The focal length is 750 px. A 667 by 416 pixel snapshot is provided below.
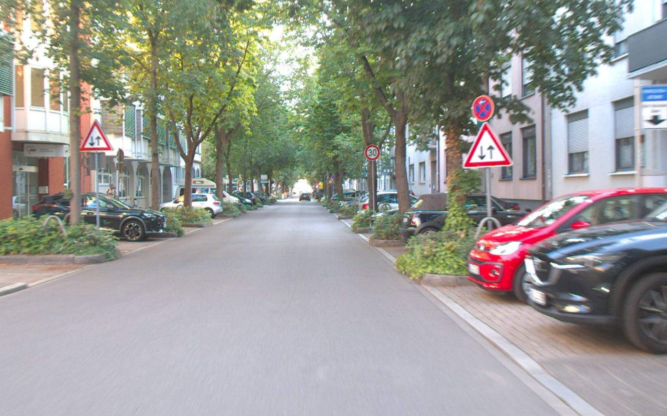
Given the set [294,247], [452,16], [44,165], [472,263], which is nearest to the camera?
[472,263]

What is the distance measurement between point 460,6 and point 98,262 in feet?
31.1

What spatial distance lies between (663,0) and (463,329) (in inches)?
521

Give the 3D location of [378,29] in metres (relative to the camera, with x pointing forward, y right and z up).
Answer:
(13.17, 0.80, 3.03)

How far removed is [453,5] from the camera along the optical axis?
14.7m

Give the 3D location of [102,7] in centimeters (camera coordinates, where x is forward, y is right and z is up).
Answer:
(1693, -532, 440)

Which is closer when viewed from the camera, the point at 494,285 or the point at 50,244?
the point at 494,285

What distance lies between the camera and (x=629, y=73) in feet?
59.5

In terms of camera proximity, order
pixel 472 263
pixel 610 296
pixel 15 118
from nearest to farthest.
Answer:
1. pixel 610 296
2. pixel 472 263
3. pixel 15 118

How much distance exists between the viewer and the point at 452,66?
43.4 feet

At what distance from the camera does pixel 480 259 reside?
10.7 metres

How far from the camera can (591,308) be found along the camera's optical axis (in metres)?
6.99

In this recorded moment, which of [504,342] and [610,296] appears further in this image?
[504,342]

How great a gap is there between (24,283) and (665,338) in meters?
9.73

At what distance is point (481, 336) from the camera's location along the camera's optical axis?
26.2 ft

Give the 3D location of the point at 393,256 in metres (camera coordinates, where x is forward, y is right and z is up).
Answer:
(17.84, 1.42, -1.09)

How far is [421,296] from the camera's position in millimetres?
10887

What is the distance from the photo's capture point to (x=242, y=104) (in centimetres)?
3759

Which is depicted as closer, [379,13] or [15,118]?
[379,13]

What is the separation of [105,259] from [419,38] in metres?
8.92

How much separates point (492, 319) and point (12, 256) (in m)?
11.8

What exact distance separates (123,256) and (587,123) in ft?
46.9

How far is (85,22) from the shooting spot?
18.9 metres
